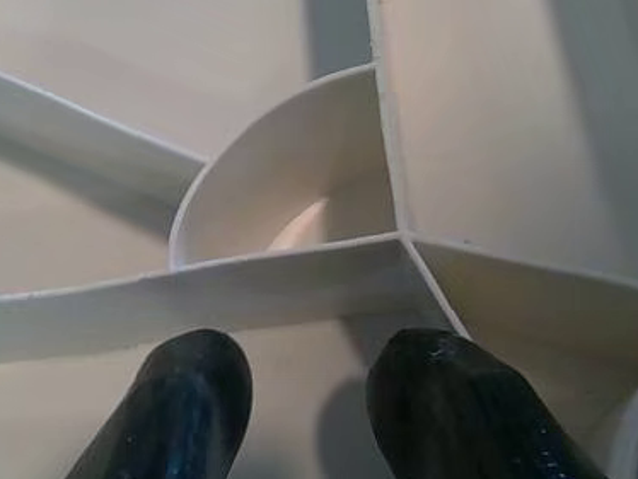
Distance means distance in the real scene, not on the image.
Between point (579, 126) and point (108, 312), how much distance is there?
3.87 inches

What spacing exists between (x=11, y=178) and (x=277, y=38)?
7.3 centimetres

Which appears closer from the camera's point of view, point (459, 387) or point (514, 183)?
point (459, 387)

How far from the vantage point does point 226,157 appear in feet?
0.429

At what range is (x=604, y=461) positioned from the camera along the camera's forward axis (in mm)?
88

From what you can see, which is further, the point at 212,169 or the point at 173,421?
the point at 212,169

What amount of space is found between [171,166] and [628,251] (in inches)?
3.43

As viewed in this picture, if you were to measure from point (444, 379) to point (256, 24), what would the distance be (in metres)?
0.117

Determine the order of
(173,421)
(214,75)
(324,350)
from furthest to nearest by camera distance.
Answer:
(214,75) > (324,350) > (173,421)

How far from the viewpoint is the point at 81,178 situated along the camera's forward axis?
0.159 m

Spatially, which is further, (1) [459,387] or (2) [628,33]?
(2) [628,33]

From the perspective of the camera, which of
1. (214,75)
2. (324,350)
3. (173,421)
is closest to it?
(173,421)

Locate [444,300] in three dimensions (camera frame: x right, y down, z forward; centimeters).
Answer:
(1.9, 0.9, 10.8)

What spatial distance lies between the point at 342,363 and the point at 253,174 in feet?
0.132

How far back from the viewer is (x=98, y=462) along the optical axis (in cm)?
6.6

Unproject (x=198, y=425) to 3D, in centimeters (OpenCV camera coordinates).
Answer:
(-1.3, 2.0, 7.2)

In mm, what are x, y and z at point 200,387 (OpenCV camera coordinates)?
(-14, 17, 78)

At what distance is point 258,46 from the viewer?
0.167m

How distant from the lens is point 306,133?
0.446 feet

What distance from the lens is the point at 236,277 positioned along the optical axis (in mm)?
120

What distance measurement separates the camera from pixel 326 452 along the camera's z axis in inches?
4.44

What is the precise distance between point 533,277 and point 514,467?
46 mm

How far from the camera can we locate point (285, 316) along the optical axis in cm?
12.4
